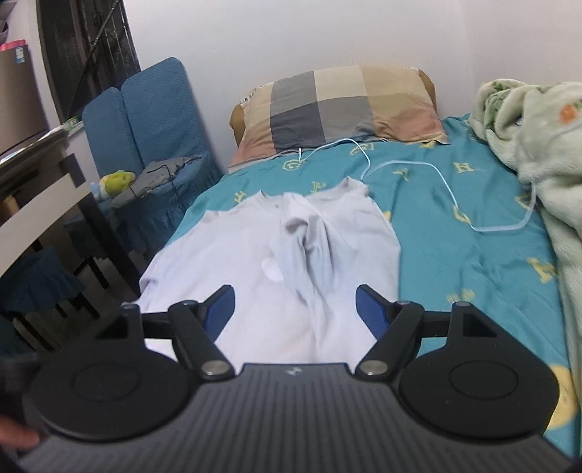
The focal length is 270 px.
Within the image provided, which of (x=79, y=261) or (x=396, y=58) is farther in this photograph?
(x=79, y=261)

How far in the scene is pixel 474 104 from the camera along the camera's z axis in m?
0.593

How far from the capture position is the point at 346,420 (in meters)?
0.041

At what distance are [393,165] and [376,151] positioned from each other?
0.097 meters

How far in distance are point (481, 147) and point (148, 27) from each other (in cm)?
149.1

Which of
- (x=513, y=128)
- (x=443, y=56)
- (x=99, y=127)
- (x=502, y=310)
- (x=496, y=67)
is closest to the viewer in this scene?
(x=502, y=310)

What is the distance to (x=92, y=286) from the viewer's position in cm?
118.2

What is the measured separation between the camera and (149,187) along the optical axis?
2.901ft

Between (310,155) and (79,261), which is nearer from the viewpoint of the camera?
(310,155)

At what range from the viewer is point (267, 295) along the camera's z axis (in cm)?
34.1

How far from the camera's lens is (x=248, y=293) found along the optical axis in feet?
1.150

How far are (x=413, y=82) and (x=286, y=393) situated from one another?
1.060 m

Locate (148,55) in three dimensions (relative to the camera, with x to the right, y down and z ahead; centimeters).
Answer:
(-73.7, -85.5, 101.1)

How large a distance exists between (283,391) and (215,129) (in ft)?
4.334

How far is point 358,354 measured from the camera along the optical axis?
223 mm

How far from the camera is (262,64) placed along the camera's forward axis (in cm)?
101.9

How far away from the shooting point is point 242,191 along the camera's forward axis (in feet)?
2.164

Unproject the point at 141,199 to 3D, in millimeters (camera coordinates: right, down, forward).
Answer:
(-572, -96, 885)

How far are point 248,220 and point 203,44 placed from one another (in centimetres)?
100.1

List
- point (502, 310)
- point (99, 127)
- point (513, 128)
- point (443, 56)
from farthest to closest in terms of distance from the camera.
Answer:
1. point (99, 127)
2. point (443, 56)
3. point (513, 128)
4. point (502, 310)

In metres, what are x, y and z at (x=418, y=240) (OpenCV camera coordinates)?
(0.187, 0.023, 0.380)

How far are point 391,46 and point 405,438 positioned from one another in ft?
4.086

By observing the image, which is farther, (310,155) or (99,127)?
(99,127)
